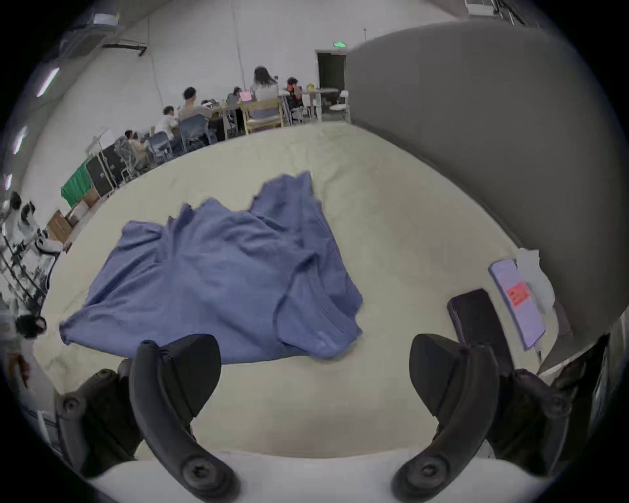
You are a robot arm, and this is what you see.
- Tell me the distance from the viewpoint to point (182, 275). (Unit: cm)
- Approx. 26.8 cm.
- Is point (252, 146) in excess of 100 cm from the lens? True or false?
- False.
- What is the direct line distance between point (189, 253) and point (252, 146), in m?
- Approx. 0.704 m.
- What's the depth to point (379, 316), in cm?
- Approx. 21.8 cm.
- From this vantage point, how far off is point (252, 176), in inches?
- Approx. 20.3 in.
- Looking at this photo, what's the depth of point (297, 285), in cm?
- Approx. 23.4 cm.
